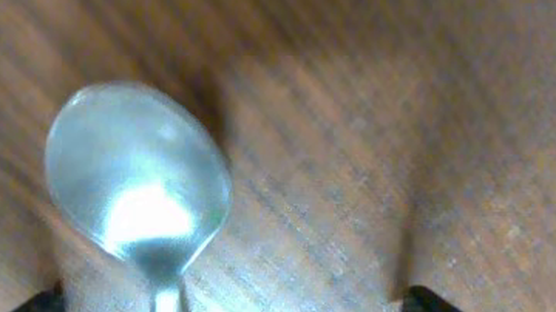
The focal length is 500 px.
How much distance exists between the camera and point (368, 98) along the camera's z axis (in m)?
0.088

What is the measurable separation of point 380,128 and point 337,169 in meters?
0.010

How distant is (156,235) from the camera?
0.282ft

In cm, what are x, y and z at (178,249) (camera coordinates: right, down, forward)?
(-1.8, 1.7, 8.9)

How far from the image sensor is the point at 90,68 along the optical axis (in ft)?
0.260

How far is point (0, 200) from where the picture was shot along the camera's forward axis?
0.279ft

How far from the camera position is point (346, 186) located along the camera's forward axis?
0.306 feet

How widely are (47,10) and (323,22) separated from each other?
0.044m

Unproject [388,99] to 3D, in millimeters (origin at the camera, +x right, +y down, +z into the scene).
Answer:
(19, -10, 88)

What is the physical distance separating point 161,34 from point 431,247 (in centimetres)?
6.5

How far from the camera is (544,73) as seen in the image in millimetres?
91

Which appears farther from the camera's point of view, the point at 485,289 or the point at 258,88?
the point at 485,289

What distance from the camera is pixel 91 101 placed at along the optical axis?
0.261 feet

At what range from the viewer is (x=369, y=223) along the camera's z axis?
0.317 ft

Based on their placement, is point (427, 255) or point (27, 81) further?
point (427, 255)

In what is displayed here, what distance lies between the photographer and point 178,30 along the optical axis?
0.079 metres

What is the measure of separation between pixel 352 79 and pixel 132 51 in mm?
37

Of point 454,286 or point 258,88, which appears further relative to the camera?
point 454,286

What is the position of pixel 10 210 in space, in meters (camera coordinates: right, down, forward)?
(-0.048, 0.010, 0.086)

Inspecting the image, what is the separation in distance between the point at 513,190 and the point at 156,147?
0.067m

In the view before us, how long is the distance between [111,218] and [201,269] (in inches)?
0.82
